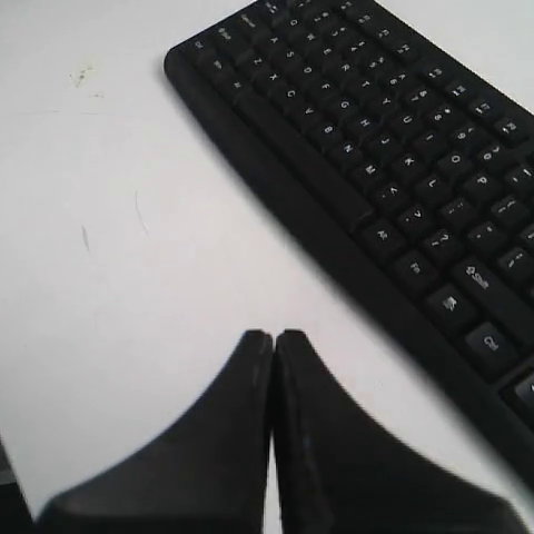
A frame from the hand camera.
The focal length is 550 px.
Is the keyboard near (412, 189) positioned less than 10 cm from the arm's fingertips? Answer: no
